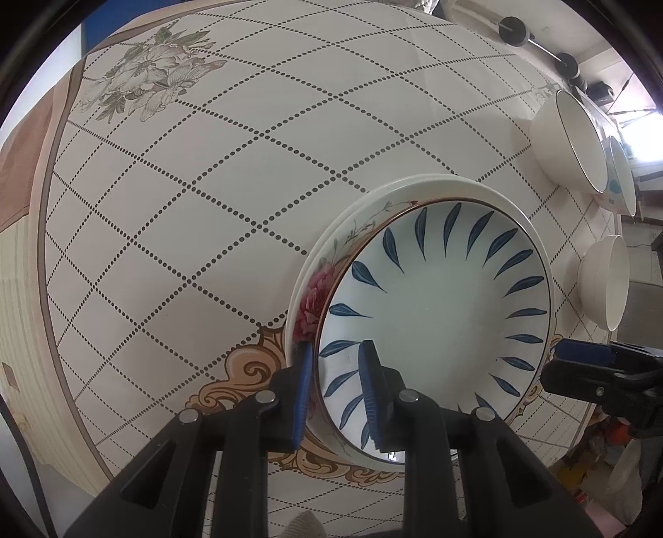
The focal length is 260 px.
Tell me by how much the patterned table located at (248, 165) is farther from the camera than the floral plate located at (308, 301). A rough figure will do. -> About 3 cm.
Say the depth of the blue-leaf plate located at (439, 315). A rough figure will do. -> About 16 cm.
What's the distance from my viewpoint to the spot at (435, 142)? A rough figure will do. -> About 17 cm.
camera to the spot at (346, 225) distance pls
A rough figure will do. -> About 12 cm.
